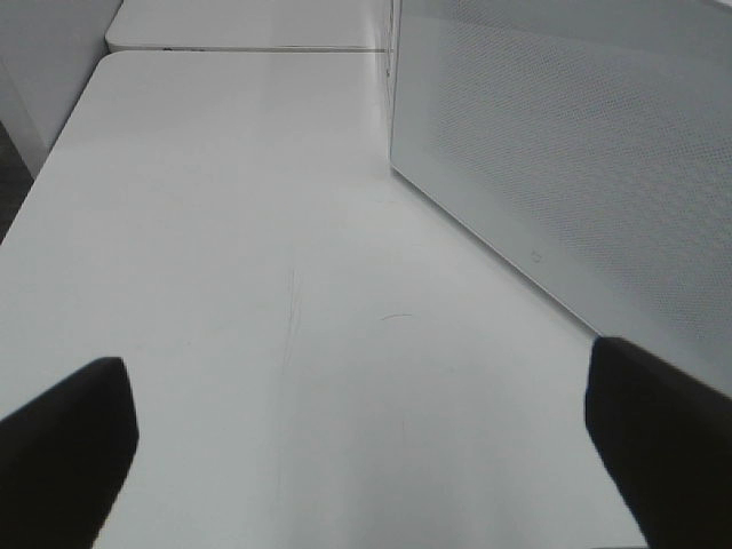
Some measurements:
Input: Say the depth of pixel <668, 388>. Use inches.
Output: About 3.7 inches.
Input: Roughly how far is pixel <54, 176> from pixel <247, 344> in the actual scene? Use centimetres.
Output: It's about 28.8 centimetres.
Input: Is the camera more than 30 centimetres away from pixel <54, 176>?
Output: Yes.
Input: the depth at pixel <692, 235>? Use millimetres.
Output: Depth: 320 millimetres.
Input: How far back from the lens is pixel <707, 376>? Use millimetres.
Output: Maybe 353 millimetres.
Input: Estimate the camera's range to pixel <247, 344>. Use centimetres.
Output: Depth: 42.2 centimetres.
